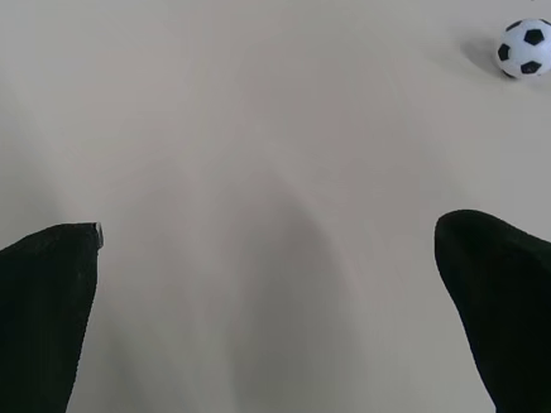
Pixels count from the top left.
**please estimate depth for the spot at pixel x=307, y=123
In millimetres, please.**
166 mm

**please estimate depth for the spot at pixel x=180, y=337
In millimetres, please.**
120 mm

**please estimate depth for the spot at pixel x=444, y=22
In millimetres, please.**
205 mm

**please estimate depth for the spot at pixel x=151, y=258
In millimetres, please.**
130 mm

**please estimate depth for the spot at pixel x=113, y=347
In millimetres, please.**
115 mm

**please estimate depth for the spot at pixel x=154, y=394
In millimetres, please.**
111 mm

